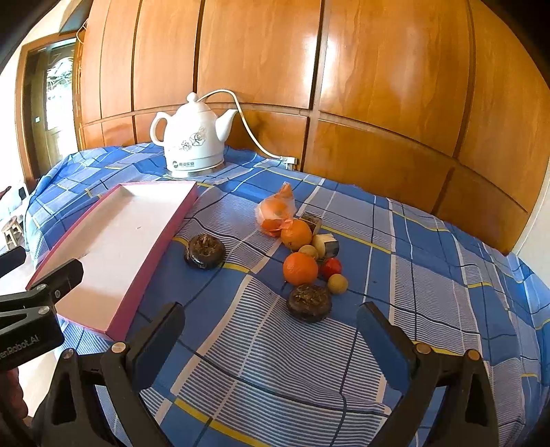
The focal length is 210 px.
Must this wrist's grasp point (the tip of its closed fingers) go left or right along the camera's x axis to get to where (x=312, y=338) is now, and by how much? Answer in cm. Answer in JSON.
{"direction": "right", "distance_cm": 3.9}

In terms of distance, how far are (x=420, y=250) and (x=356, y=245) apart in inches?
5.61

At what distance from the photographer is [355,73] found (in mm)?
346

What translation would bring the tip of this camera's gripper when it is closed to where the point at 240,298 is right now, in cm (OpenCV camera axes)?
(-3.3, 2.2, 8.2)

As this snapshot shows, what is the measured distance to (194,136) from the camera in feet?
1.300

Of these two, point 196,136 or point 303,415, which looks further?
point 196,136

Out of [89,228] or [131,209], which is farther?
[131,209]

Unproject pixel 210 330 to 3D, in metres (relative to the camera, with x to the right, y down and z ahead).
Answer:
(-0.057, 0.085, 0.181)

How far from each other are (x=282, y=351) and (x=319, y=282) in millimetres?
103

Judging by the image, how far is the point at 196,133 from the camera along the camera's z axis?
15.58 inches

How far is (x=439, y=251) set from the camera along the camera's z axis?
0.323 metres

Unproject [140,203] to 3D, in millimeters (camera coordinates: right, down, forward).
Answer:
(-249, -72, 345)

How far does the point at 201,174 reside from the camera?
18.05 inches

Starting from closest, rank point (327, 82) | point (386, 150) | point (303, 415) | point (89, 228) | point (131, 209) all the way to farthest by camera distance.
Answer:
point (303, 415) → point (89, 228) → point (131, 209) → point (327, 82) → point (386, 150)

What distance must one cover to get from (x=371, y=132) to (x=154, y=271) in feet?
1.720

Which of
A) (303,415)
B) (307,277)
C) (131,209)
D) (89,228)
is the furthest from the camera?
(131,209)

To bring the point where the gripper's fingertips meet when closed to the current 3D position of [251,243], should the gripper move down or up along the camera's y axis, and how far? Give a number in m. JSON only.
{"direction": "up", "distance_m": 0.033}

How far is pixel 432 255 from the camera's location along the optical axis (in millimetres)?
311

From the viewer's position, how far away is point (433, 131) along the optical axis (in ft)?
1.123

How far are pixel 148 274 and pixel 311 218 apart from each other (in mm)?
228

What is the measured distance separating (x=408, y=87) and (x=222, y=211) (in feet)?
1.637

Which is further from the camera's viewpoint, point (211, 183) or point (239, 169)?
point (239, 169)

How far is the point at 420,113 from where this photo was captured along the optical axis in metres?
0.334

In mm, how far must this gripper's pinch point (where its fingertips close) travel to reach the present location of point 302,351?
87

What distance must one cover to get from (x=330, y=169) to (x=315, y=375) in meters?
0.490

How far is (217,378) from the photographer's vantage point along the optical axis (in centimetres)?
14.6

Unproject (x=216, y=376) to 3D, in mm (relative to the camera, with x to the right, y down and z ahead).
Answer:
(-46, 113, 147)
